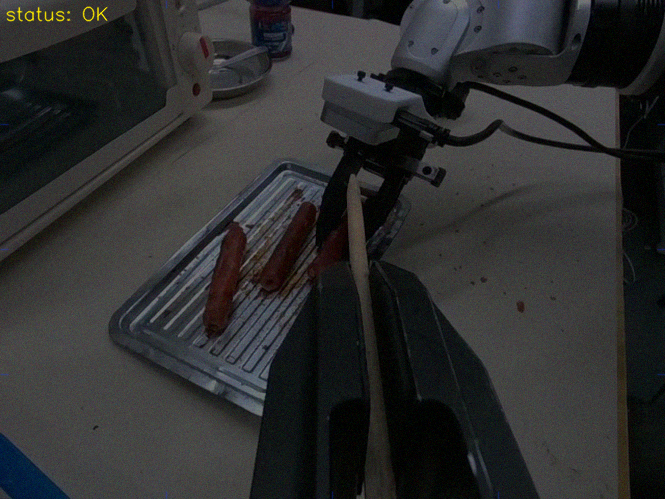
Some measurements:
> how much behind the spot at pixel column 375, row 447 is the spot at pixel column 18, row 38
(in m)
Something like 0.139 meters.
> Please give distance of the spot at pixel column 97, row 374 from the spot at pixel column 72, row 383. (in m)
That's roughly 0.014 meters.
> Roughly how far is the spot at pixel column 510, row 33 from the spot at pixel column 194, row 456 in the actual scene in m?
Approximately 0.300 meters.
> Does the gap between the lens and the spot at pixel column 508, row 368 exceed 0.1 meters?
Yes
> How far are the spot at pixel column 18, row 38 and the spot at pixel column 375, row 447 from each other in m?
0.258 meters
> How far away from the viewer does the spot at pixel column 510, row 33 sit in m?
It's roughly 0.245 meters from the lens.
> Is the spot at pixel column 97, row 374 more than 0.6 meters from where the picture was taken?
No
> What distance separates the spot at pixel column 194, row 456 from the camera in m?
Roughly 0.207 meters from the viewpoint.
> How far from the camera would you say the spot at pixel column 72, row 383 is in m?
That's 0.236 meters.
